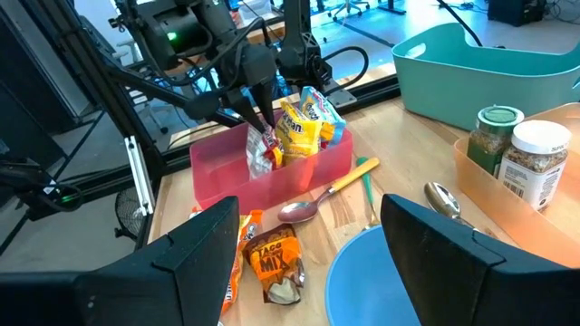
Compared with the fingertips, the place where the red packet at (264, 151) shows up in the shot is higher.
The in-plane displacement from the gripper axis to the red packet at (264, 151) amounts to 4.9 cm left and 9.2 cm down.
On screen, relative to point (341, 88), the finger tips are lower.
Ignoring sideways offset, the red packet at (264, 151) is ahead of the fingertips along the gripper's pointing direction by 33.6 cm.
